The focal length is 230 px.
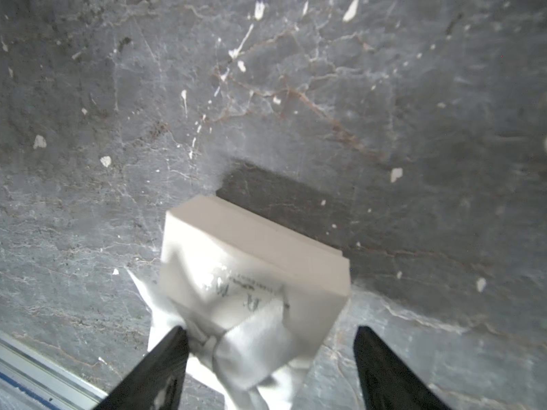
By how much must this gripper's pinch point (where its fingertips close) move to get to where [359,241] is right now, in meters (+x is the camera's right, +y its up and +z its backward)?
(0.035, 0.035, -0.014)

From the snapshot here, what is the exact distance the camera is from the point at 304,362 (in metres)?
0.087

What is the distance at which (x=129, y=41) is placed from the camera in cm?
11.2

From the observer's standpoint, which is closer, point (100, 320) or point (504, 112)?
point (504, 112)

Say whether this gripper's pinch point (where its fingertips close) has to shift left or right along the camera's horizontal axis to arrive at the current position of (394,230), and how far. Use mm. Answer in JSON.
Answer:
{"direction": "right", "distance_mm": 49}

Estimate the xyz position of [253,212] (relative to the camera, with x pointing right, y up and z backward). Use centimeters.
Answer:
(-1.0, -0.3, -11.9)

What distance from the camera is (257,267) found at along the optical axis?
84 mm

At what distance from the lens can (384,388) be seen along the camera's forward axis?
0.267 feet

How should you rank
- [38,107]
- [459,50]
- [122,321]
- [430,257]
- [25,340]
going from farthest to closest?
[25,340] > [122,321] > [38,107] > [430,257] > [459,50]

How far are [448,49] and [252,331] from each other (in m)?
0.119

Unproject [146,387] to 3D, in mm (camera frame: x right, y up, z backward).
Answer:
(-41, -55, -74)

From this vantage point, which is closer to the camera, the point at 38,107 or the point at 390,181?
the point at 390,181

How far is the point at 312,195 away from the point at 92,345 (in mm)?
216

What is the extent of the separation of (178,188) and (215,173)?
0.024 meters

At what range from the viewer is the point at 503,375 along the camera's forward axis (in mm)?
107

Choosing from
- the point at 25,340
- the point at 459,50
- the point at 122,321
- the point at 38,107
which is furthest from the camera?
the point at 25,340

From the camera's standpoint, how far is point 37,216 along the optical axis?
164 millimetres

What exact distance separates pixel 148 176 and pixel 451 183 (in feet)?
0.484

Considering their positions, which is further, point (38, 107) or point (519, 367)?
point (38, 107)

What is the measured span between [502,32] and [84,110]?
190mm

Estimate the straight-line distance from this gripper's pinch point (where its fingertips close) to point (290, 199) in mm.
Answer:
57

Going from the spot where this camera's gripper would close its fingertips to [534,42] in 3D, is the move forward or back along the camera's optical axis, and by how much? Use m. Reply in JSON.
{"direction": "back", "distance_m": 0.019}

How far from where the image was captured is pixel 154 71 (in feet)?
0.370

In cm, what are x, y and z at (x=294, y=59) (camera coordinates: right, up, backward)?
(0.9, 5.6, -9.5)

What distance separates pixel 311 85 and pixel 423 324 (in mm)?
116

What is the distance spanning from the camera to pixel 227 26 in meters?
0.099

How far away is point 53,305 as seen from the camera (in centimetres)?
18.8
